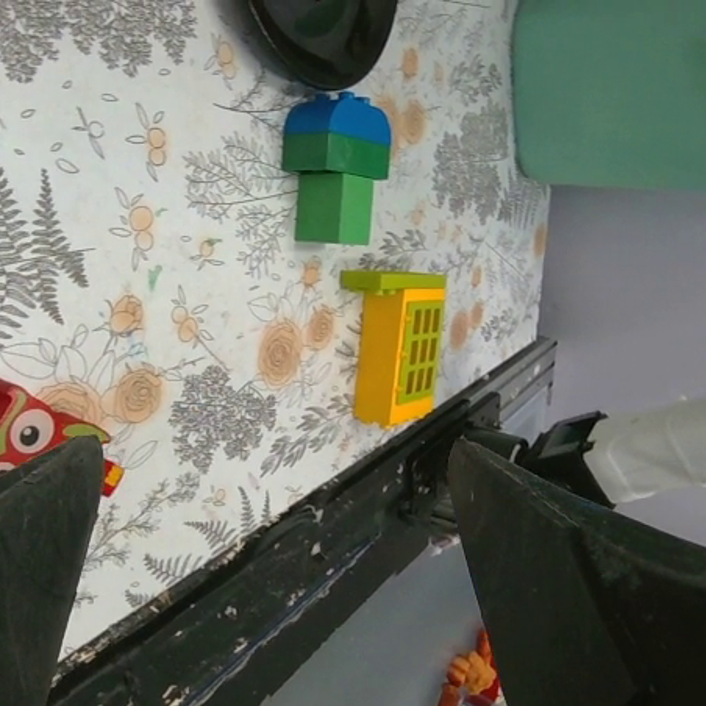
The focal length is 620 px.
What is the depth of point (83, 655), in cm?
30.0
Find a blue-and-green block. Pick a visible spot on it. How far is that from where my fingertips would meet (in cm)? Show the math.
Where the fingertips would meet: at (275, 454), depth ≈ 14.9 cm
Blue-and-green block: at (333, 199), depth ≈ 34.0 cm
Ahead = object depth − fingertip depth = 34.0 − 14.9 = 19.1 cm
Right of the fingertips ≈ 3.0 cm
Down from the fingertips ≈ -11.9 cm
Straight-line distance = √(ahead² + right² + down²) = √(19.1² + 3.0² + (-11.9)²) = 22.7 cm
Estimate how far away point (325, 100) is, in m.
0.325
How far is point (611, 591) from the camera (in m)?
0.077
